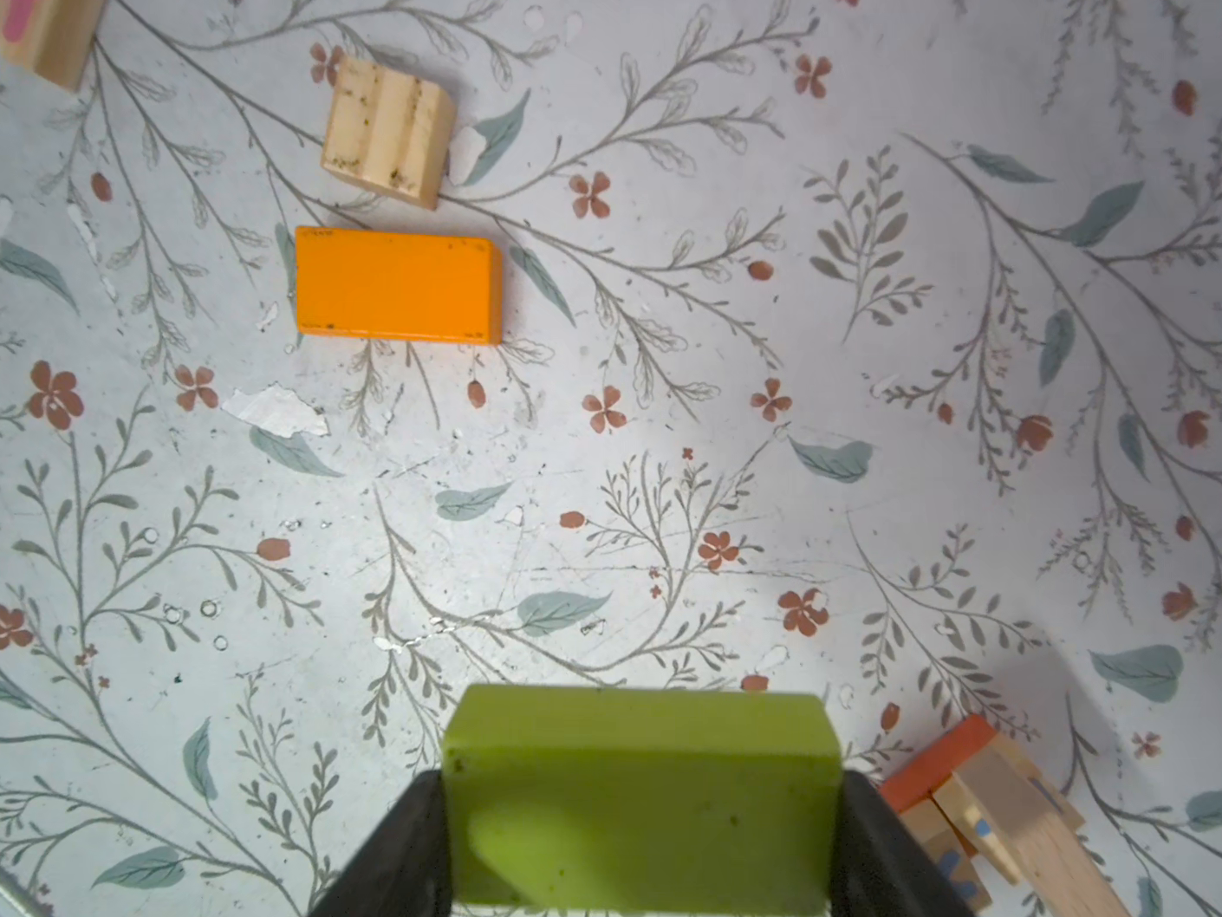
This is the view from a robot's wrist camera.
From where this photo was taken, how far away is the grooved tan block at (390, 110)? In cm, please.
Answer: Depth: 16.6 cm.
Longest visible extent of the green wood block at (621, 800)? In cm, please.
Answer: Approximately 5.9 cm.
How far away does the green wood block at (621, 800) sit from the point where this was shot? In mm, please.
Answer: The camera is 87 mm from the green wood block at (621, 800).
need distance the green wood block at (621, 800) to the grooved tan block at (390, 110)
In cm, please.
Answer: I'd say 17.8 cm.
